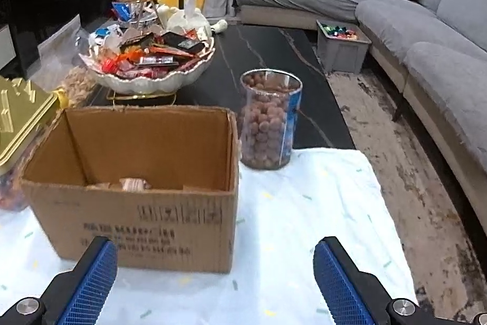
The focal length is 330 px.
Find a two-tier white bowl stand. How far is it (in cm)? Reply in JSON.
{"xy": [152, 67], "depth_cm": 60.8}
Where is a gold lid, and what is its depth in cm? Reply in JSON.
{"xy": [7, 120], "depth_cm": 43.0}
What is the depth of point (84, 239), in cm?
35.2
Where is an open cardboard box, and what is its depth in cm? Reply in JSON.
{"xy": [146, 210], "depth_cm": 30.7}
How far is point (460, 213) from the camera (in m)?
0.925
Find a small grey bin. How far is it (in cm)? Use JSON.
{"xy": [342, 46], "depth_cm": 162.3}
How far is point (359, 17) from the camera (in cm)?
163.9
